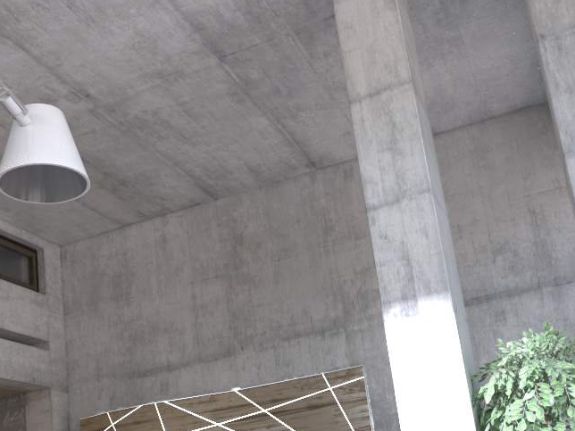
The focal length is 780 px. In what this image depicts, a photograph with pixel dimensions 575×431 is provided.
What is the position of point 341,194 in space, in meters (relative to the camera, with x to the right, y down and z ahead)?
(0.59, -0.21, 8.70)

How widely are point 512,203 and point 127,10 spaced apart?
414 cm

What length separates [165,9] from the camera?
20.2ft

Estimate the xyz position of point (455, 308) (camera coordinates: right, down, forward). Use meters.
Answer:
(0.96, 0.53, 4.46)

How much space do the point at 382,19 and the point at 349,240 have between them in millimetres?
3646

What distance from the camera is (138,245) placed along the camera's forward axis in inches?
375

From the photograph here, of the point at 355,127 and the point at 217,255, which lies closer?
the point at 355,127

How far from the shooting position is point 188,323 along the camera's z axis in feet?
29.2

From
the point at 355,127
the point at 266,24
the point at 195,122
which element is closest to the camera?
the point at 355,127

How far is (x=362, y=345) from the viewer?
8039 mm

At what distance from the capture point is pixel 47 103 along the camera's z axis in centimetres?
708

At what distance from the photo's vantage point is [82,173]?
3.88m

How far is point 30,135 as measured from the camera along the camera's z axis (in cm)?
385

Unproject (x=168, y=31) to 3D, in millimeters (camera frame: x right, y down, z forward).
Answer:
(-929, -1407, 6407)

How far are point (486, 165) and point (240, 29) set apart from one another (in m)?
3.09

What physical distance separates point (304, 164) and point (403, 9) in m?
3.54

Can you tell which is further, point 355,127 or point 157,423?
point 157,423

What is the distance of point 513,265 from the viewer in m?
7.73

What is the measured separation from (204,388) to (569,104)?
5.38 m

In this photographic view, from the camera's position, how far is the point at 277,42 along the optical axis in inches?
264

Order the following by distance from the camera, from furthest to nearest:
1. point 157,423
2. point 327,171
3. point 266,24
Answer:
1. point 327,171
2. point 157,423
3. point 266,24

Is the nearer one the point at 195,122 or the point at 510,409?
the point at 510,409

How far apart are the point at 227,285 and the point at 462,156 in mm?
2907
